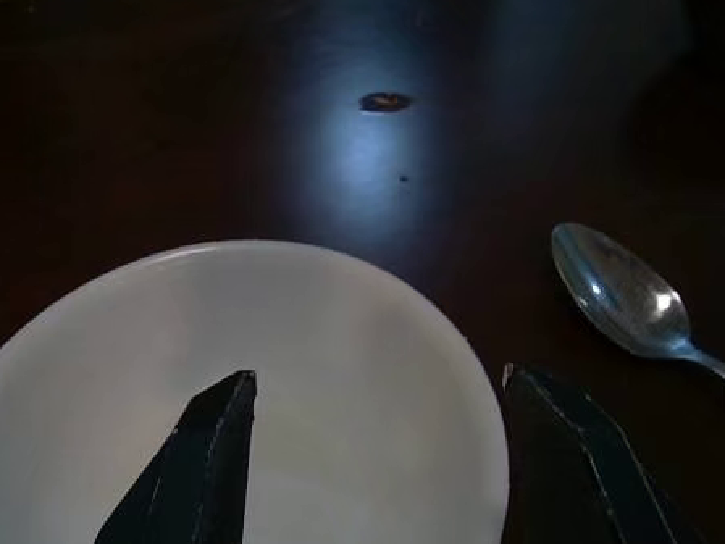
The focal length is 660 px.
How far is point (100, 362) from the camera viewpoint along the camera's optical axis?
21.0 cm

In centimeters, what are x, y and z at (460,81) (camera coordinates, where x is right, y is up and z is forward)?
(5.7, 11.1, 40.5)

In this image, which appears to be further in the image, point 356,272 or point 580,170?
point 580,170

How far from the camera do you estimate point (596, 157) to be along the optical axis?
13.57 inches

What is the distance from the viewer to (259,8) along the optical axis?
1.595 ft

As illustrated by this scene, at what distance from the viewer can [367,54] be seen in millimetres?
431

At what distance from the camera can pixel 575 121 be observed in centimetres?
36.9

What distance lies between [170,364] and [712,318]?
20.1 cm

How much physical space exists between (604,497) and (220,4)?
49.4cm

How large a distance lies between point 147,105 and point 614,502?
38.0cm

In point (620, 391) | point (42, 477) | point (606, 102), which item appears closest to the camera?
point (42, 477)

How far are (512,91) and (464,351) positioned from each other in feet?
0.827

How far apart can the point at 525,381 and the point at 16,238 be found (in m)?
0.286

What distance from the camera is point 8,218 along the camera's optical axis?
0.324m

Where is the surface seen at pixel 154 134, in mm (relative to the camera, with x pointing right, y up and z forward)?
(-116, 76, 374)

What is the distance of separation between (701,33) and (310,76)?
0.220 metres

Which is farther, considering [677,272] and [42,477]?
[677,272]

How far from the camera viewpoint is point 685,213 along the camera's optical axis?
0.307m

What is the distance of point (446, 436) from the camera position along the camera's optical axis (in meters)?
0.182

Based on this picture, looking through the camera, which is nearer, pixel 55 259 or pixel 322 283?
pixel 322 283

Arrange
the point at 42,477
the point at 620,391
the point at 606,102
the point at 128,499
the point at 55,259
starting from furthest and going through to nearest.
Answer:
the point at 606,102
the point at 55,259
the point at 620,391
the point at 42,477
the point at 128,499

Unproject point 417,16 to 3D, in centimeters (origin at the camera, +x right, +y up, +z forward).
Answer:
(3.7, 17.1, 46.5)

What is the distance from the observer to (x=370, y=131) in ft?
1.211
